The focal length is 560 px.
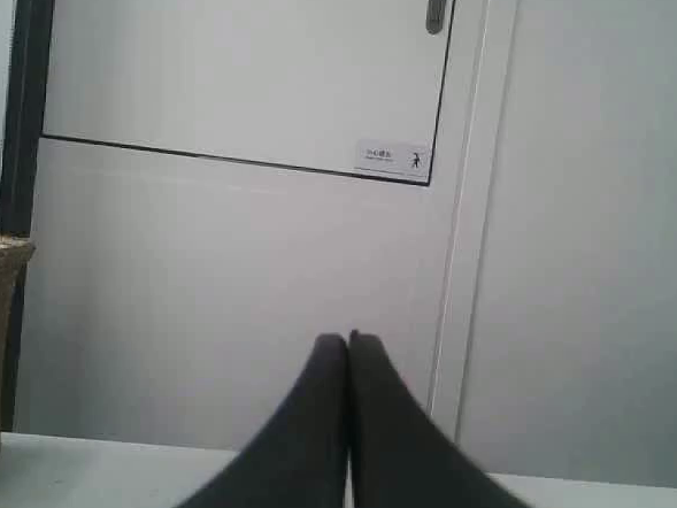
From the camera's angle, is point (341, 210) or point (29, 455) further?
point (341, 210)

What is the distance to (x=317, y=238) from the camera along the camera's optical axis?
111.6 centimetres

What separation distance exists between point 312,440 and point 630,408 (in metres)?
1.237

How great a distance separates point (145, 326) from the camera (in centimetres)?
114.4

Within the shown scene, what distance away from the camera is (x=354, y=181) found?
1.103 metres

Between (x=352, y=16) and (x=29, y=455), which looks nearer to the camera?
(x=29, y=455)

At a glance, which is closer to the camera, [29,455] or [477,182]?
[29,455]

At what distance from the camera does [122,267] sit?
1.128 meters

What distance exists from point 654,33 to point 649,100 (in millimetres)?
126

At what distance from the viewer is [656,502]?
2.342 feet

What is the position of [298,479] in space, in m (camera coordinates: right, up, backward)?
(-0.005, -0.027, -0.069)

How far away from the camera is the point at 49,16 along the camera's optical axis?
1.053m

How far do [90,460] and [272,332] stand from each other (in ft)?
1.613

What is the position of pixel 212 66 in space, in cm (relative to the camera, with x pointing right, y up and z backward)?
(-24.4, 36.2, -107.8)

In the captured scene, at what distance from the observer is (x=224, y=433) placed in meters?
1.173

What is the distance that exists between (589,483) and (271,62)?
2.845 feet

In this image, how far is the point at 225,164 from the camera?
1.101 m

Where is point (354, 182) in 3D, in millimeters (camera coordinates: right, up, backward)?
(32, 141, -1103)

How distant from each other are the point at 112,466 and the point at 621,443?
956 mm

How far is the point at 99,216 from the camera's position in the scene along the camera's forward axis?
111.5 centimetres

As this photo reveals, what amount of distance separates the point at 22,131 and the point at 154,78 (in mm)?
256
